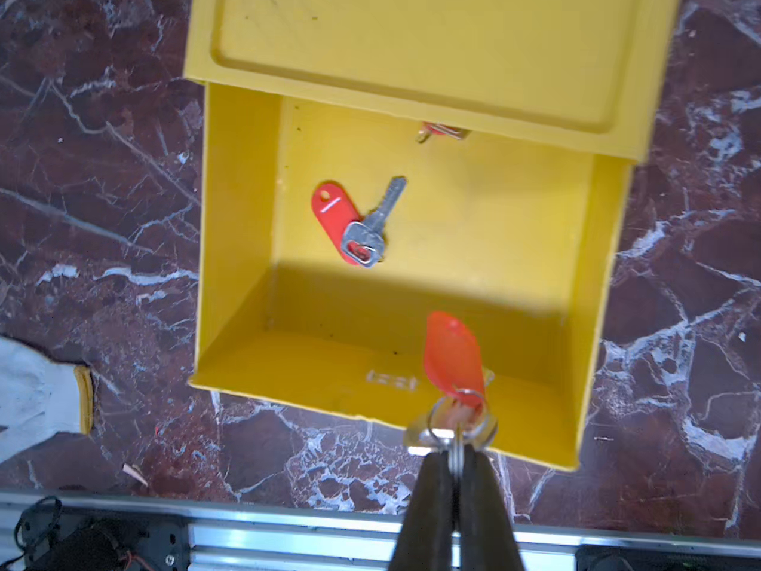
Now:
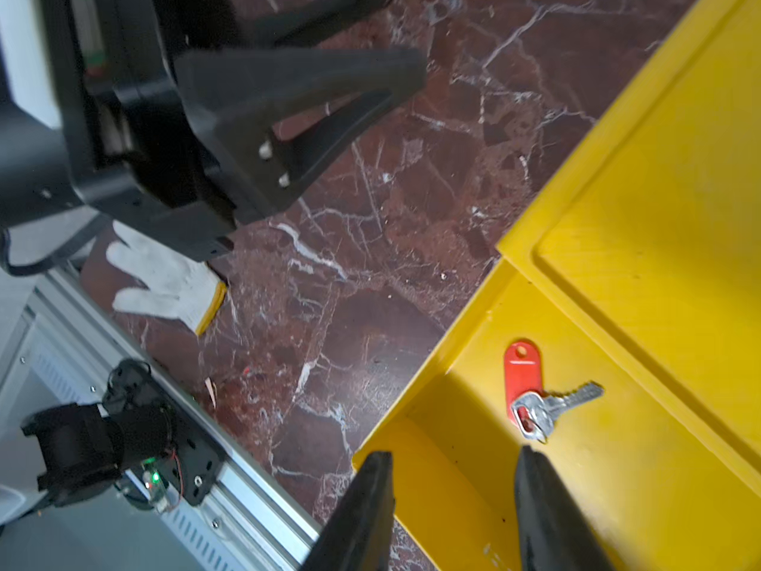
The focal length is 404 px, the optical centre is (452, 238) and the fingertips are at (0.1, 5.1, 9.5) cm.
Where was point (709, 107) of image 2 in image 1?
out of view
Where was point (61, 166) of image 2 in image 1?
out of view
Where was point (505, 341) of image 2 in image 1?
[308, 198]
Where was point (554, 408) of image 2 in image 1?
[376, 224]
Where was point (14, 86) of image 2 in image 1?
out of view
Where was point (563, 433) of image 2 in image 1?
[395, 239]
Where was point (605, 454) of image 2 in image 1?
[437, 233]
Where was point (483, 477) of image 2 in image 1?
[359, 331]
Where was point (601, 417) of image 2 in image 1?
[416, 204]
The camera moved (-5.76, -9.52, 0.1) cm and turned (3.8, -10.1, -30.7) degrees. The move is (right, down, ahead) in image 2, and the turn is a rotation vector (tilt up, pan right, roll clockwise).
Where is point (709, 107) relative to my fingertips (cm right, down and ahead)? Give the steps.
In image 1: out of view, so can't triangulate
Depth: about 16.4 cm
Right of the camera: about 10.5 cm
Down from the camera: about -5.0 cm
From the fingertips = (right, down, depth) - fingertips = (10.5, -5.0, 16.4) - (0.1, 5.1, 9.5) = (10.4, -10.1, 6.9) cm
Between the fingers? no
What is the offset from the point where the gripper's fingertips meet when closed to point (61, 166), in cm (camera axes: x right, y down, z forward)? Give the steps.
In image 1: out of view, so can't triangulate
Depth: about 11.7 cm
Right of the camera: about -11.4 cm
Down from the camera: about -1.9 cm
From the fingertips = (right, down, depth) - fingertips = (-11.4, -1.9, 11.7) - (0.1, 5.1, 9.5) = (-11.5, -7.0, 2.2) cm
Between the fingers? no
